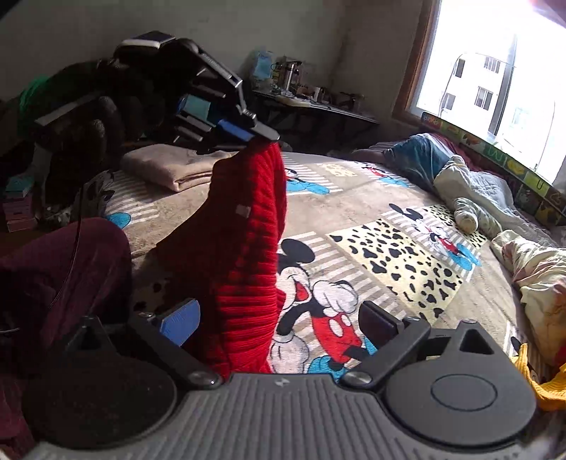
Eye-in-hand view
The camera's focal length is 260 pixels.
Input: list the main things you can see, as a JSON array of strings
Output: ["red knit garment", "robot arm with gripper", "bed with cartoon mouse print sheet", "folded pinkish-beige cloth", "pile of clothes and fabric", "window", "dark table with assorted items"]
Input: How far does the point at <443, 405> lie from the point of view of this shot?
Output: 4.2 centimeters.
Input: Along the viewing direction, how far away is the bed at <353, 209>?
Output: 77.0 centimeters.
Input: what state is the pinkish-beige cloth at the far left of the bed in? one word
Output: folded
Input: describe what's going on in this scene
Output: A robot arm is holding up a red knit garment beside a bed covered in a cartoon-print sheet. Loose clothes and fabric are piled along the window side of the bed, and a folded cloth sits near the far end. A dark table with assorted items stands against the back wall.
